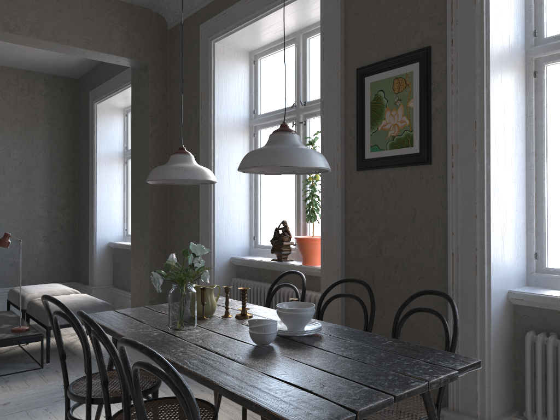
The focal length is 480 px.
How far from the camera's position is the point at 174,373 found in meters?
1.32

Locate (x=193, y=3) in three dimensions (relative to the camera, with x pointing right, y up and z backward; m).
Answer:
(-0.98, 1.90, -4.45)

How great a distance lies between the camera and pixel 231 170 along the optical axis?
14.1ft

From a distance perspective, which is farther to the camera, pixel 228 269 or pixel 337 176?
pixel 228 269

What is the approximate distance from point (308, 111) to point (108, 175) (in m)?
3.90

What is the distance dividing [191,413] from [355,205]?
1818 mm

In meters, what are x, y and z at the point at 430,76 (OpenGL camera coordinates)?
(0.68, 0.70, -2.52)

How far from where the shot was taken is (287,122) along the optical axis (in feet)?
13.3

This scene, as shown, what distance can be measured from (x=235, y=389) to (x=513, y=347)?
1.54m

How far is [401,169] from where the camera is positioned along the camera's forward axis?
2.67 metres

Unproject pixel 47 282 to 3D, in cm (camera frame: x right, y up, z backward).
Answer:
(-362, -103, -691)

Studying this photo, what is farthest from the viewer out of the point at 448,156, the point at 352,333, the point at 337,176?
the point at 337,176

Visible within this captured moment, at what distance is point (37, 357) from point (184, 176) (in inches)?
117

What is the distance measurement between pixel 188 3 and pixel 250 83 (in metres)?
0.97

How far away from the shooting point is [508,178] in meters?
2.39

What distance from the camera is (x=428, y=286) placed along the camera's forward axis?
2535 millimetres

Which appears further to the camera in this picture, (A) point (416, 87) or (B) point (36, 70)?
(B) point (36, 70)

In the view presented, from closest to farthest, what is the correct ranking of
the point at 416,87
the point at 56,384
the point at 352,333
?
1. the point at 352,333
2. the point at 416,87
3. the point at 56,384

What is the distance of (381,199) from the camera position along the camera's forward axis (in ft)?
9.12

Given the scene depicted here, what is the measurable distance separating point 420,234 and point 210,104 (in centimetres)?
240

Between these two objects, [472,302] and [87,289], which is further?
[87,289]

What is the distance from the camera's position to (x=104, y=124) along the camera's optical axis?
21.7ft

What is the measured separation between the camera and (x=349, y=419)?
1.33 m
